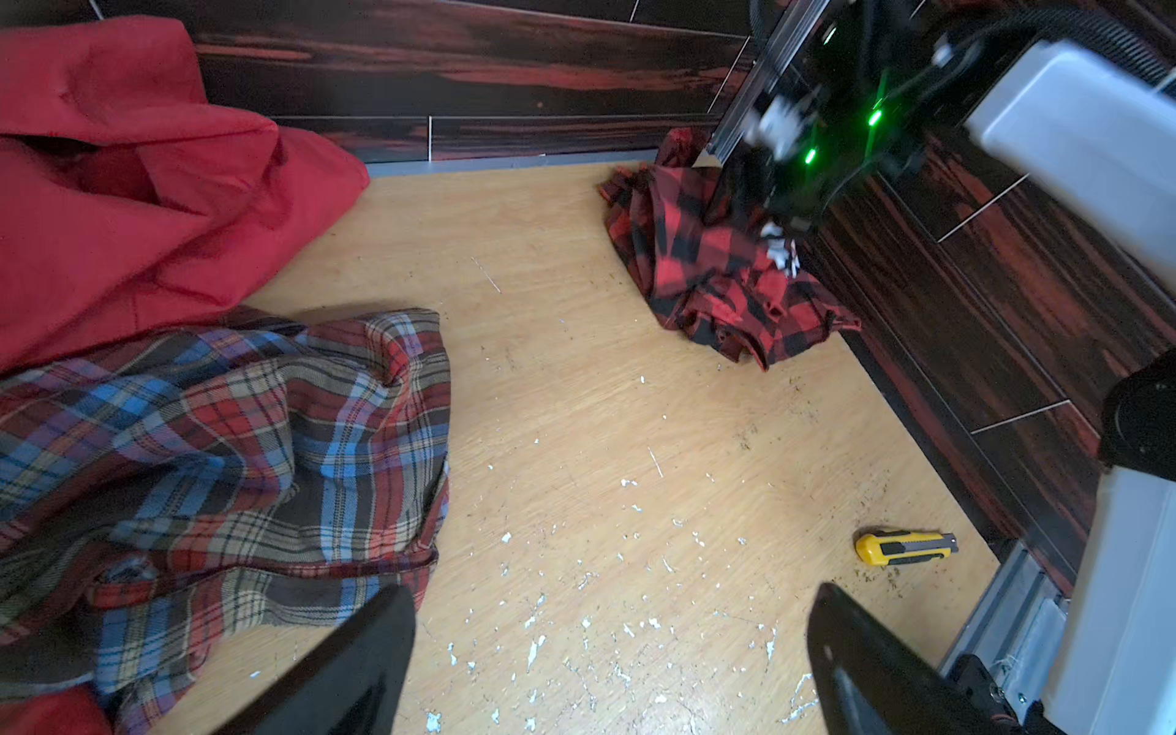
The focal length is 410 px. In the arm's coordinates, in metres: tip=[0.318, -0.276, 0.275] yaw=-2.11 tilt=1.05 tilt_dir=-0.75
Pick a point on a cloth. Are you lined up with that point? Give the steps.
Cloth: at (226, 468)
Spot straight below the gripper: (471, 631)
Gap right in the picture ≈ -0.147 m
Gap up in the picture ≈ 0.068 m
Picture right, in the arm's axes = (cos(yaw), sin(yaw)) = (cos(-2.11), sin(-2.11)) = (-0.513, -0.858)
Picture up, in the arm's axes = (-sin(yaw), cos(yaw)) = (0.858, -0.513)
Move = gap right × picture right + gap up × picture up = -0.147 × (-0.513, -0.858) + 0.068 × (0.858, -0.513) = (0.134, 0.091) m
New position = tip + move = (0.318, -0.276) + (0.134, 0.091) = (0.452, -0.185) m
Distance to move = √(0.134² + 0.091²) = 0.162 m
Lined up (within 0.02 m)? 0.162 ≥ 0.02, so no
